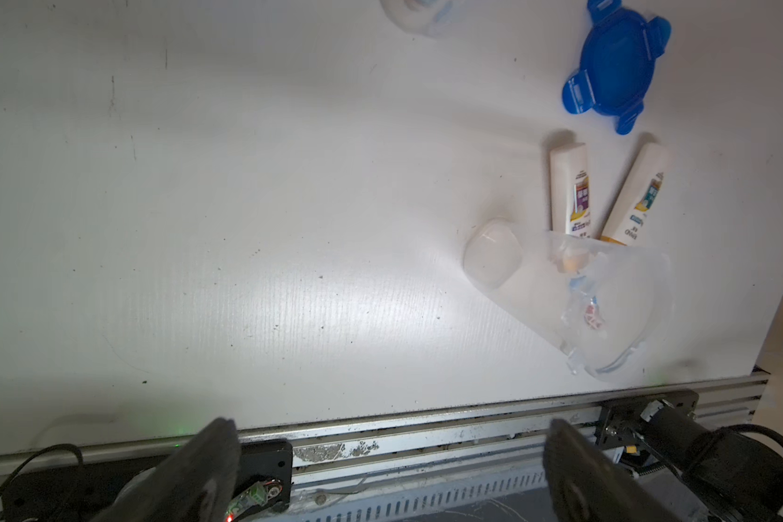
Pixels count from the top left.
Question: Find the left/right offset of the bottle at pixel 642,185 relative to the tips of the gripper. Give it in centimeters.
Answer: 26.4 centimetres right

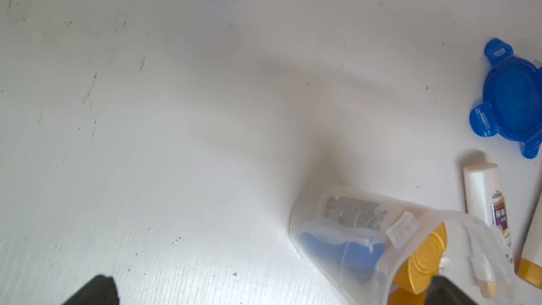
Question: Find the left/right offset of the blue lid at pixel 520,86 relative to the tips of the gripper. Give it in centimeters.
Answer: 27.1 centimetres right

